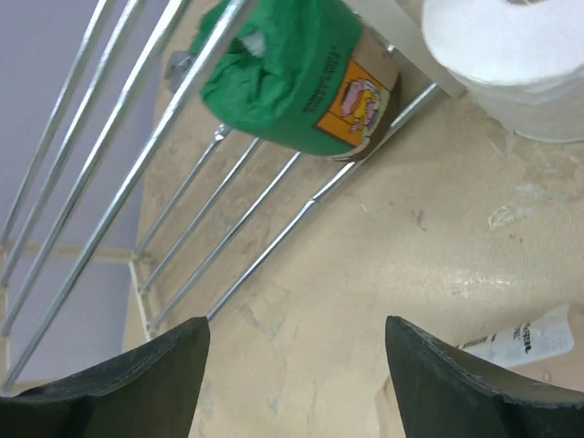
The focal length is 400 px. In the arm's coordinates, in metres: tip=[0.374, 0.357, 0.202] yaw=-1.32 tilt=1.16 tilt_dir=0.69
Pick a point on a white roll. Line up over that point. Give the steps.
White roll: pixel (562, 64)
Spot straight below the gripper: (475, 321)
Offset right in the image: about 0.086 m
Offset up in the image: about 0.107 m
Image right, in the arm's axes = (cos(yaw), sin(yaw)) = (cos(-1.32), sin(-1.32)) = (0.248, -0.969)
Image up, in the arm's axes = (-sin(yaw), cos(yaw)) = (0.969, 0.248)
Move = offset right * image right + offset up * image up = 0.086 * (0.248, -0.969) + 0.107 * (0.969, 0.248) = (0.125, -0.057) m
Target = tip + move = (0.374, 0.357) + (0.125, -0.057) = (0.499, 0.300) m
Distance to move = sqrt(0.125^2 + (-0.057)^2) = 0.137 m
Lined up already (within 0.02 m)? 0.137 >= 0.02, so no
